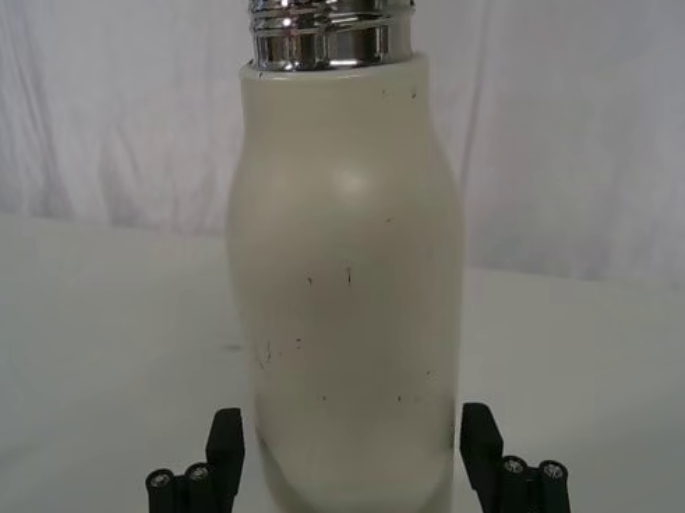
- Which is at a greater distance from the camera, the bottle at column 348, row 265 or the surface at column 648, row 381? Use a full sentence.
- For the bottle at column 348, row 265 versus the surface at column 648, row 381, the deeper object is the surface at column 648, row 381.
- Given 6 centimetres, is the surface at column 256, row 159 nearer the camera than that? Answer yes or no.
- No.
- how about the surface at column 561, row 257, is it farther than 70 centimetres from the camera
Answer yes or no.
- No.
- More than 20 centimetres between the camera and the surface at column 166, row 339? Answer yes or no.
- Yes.
- Compare the surface at column 356, row 102 with the surface at column 525, row 233: which one is closer to the camera? Use a full sentence.
- Between the surface at column 525, row 233 and the surface at column 356, row 102, the nearer to the camera turns out to be the surface at column 356, row 102.
- What is the depth value of the surface at column 59, row 489? Use a full sentence.
- Relative to the camera, the surface at column 59, row 489 sits at a depth of 28.3 centimetres.
